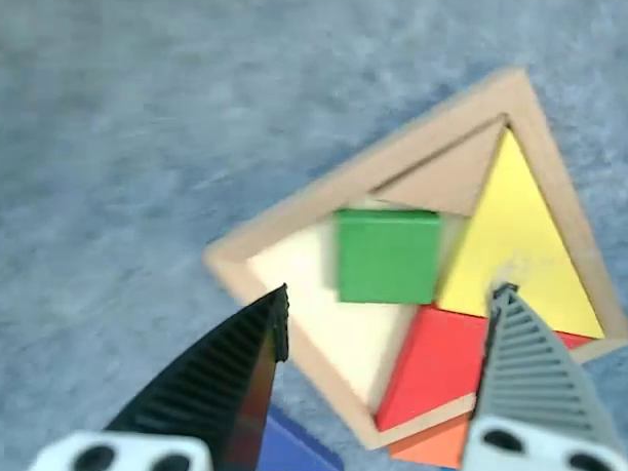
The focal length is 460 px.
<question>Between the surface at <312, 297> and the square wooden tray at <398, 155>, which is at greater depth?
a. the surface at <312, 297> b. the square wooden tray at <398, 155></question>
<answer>a.</answer>
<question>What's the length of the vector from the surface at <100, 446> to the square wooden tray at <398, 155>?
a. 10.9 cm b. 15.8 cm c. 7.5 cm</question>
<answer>a.</answer>
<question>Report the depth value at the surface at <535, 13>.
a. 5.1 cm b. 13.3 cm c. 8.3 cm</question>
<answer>b.</answer>
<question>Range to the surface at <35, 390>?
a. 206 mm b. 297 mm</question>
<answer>a.</answer>
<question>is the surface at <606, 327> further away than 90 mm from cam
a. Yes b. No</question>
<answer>a.</answer>
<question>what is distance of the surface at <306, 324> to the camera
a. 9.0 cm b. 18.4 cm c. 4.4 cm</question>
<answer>b.</answer>
